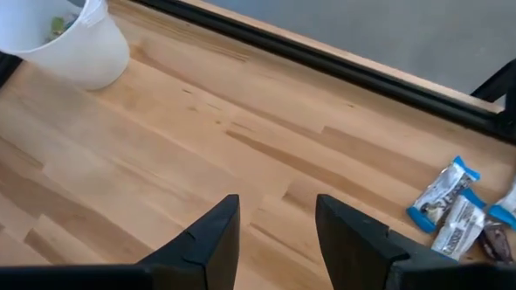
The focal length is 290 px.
How far forward until the jaws are level with the dark brown candy bar seen at (492, 239)? In cm, please.
15 cm
Camera view: the dark brown candy bar seen at (492, 239) left or right of the gripper?
right
need the TCP aimed at the dark brown candy bar seen at (492, 239), camera frame up or down?
down
